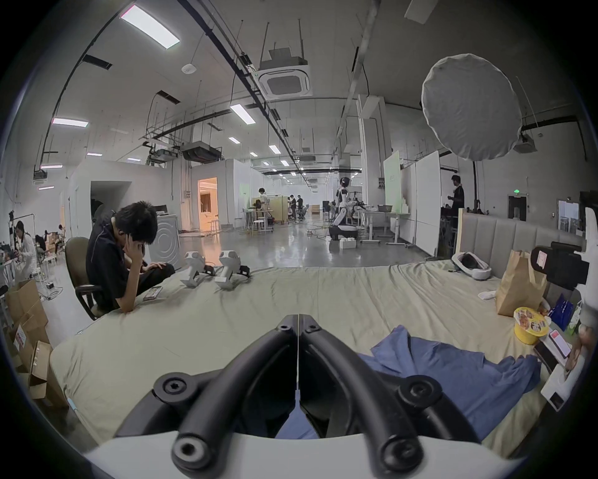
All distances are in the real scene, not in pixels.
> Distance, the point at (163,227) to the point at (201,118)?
~13 ft
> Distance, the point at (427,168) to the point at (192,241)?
~20 ft
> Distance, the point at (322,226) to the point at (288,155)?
~12 ft
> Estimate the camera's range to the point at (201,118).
~13 ft
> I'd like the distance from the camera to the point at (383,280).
~3 ft
